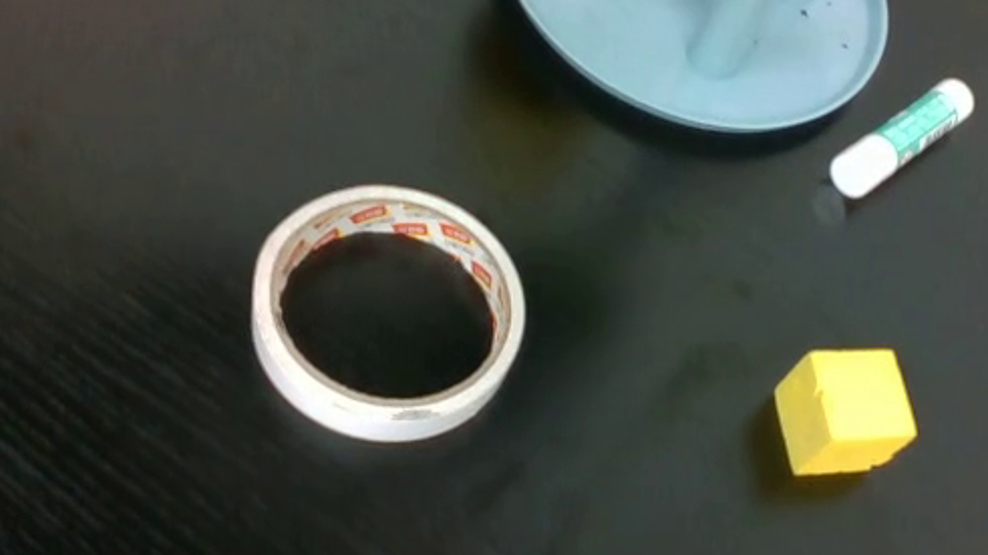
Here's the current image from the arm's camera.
**Question:** Which would be more likely to stick out past the edges of a small coaster if placed on it, the tape roll seen at x=351, y=212 or the yellow block seen at x=842, y=403?
**Answer:** the tape roll

**Question:** Suppose the image were accidentally flipped horizontally. Would the yellow block seen at x=842, y=403 then show up to the left or right of the tape roll seen at x=351, y=212?
**Answer:** left

**Question:** Would a positive result for the width of the tape roll seen at x=351, y=212 minus the width of the yellow block seen at x=842, y=403 indicate a calculation mistake?
**Answer:** no

**Question:** Would the left-right distance between the yellow block seen at x=842, y=403 and the tape roll seen at x=351, y=212 start shrinking if the yellow block seen at x=842, y=403 rolled toward the right of the picture?
**Answer:** no

